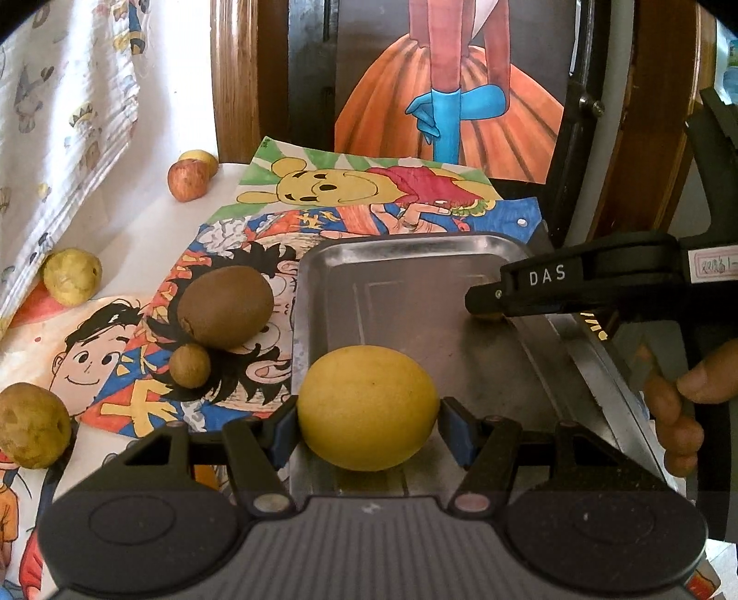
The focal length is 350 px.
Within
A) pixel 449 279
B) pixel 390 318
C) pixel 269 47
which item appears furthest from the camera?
pixel 269 47

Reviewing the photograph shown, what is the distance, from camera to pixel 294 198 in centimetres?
40.9

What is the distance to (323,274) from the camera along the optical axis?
0.905ft

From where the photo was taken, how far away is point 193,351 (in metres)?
0.179

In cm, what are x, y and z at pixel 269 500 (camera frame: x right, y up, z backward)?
(-2.1, -3.6, -6.0)

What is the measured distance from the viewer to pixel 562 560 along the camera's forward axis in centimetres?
3.9

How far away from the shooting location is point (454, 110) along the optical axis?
2.220 ft

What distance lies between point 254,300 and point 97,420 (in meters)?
0.129

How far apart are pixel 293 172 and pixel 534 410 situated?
17.75 inches

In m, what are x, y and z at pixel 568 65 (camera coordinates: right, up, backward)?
(0.515, 0.666, -0.595)

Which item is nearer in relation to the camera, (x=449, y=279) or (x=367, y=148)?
(x=449, y=279)

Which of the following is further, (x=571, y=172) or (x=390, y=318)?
(x=571, y=172)

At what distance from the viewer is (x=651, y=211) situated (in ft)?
1.871

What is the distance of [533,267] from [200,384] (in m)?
0.188

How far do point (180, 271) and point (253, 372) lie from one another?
0.486ft

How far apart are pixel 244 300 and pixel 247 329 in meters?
0.018

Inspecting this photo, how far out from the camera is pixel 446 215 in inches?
13.02

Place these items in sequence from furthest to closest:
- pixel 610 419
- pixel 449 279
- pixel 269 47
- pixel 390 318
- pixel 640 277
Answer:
pixel 269 47 > pixel 449 279 > pixel 390 318 > pixel 610 419 > pixel 640 277

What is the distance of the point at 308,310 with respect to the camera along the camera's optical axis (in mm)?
236

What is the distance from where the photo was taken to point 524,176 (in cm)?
81.7

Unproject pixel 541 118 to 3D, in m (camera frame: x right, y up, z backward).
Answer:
(0.446, 0.529, -0.703)

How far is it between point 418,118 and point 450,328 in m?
0.650

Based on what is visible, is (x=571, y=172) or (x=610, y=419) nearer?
(x=610, y=419)
